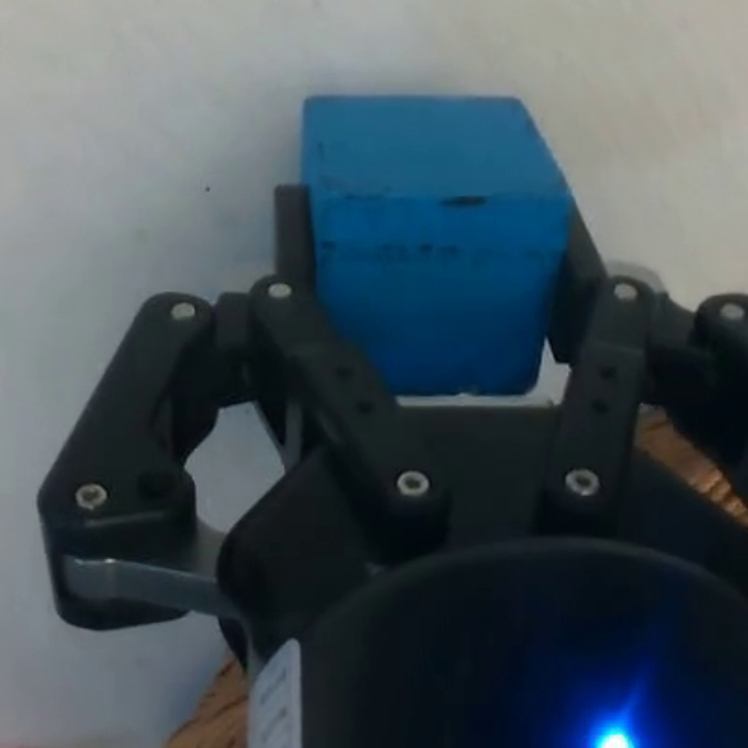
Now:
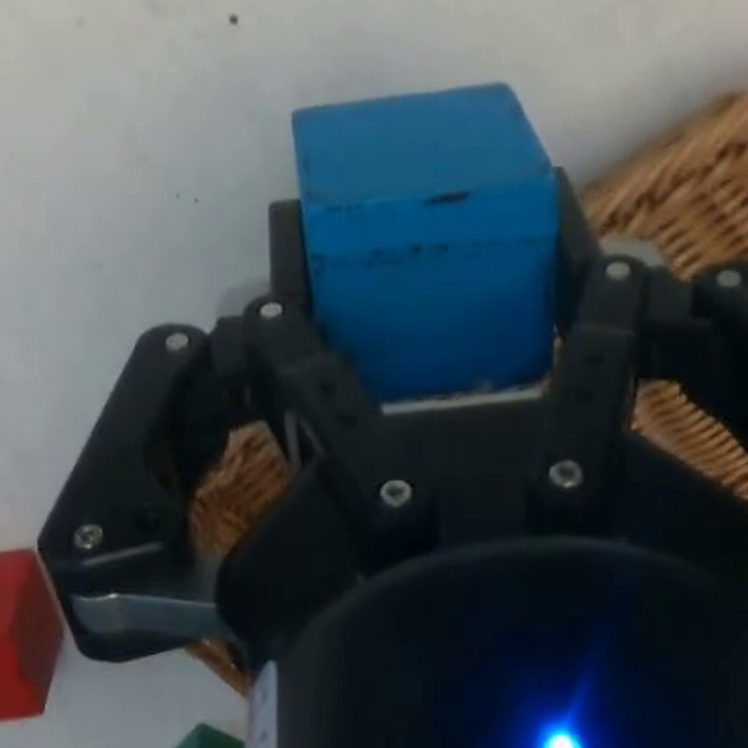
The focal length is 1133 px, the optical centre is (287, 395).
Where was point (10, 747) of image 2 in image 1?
out of view
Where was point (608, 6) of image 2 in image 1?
[712, 233]
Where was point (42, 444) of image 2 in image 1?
[51, 647]
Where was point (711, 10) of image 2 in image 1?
out of view
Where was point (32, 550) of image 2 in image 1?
out of view
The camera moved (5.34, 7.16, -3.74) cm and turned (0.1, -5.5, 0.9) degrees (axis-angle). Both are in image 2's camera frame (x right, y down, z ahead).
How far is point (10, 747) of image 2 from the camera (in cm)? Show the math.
Match in image 1: out of view, so can't triangulate
Depth: about 55.1 cm
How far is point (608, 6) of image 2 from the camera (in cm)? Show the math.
Match in image 1: (712, 233)
Lens distortion: small
Corrected for the turn = (712, 233) rotated by (-0.1, 5.5, -0.9) degrees = (838, 220)
Parallax in x = 838 - 608 = 230 px
Pixels from centre = 838 - 287 = 551 px
Depth = (focal length * move right - pixels from centre * move ahead) / parallax = (1133 * 5.34 - 551 * (-3.74)) / 230 = (6050.22 - (-2060.74)) / 230 = 8110.96 / 230 = 35.3 cm
